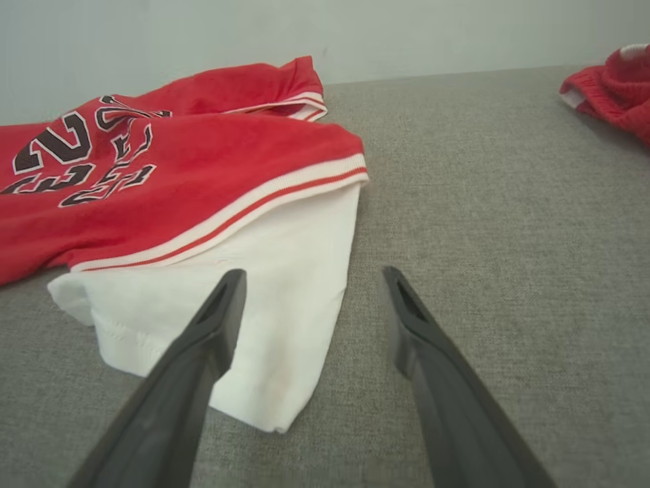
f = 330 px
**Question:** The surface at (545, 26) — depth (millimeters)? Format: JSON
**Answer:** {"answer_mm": 474}

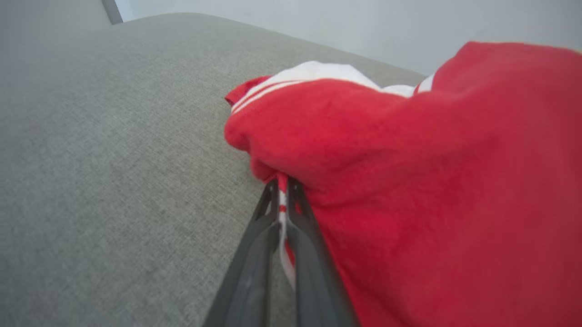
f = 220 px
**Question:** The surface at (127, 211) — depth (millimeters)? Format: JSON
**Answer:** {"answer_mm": 119}

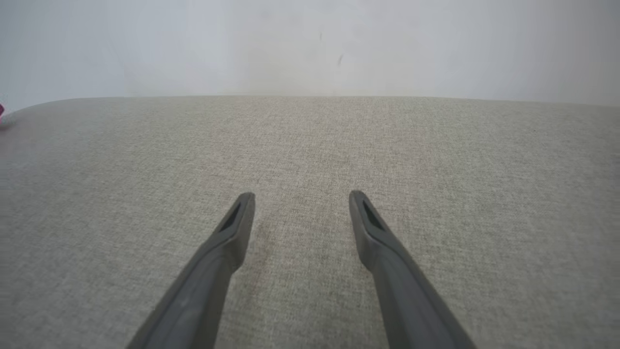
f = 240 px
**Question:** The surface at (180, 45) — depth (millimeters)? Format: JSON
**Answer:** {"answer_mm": 447}

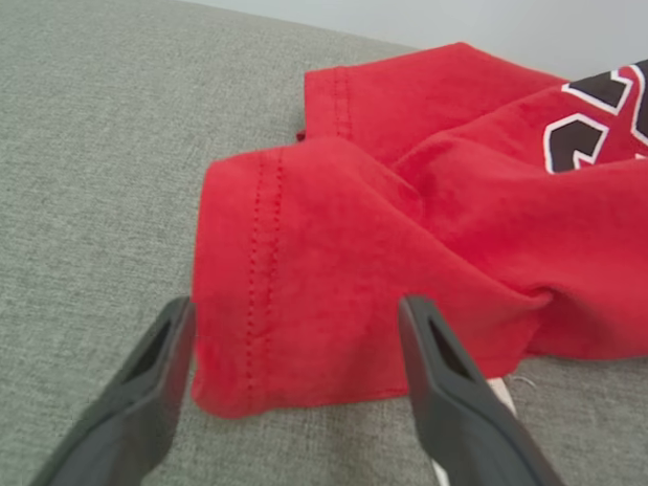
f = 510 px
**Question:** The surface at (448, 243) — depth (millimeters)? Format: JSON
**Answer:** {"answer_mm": 153}

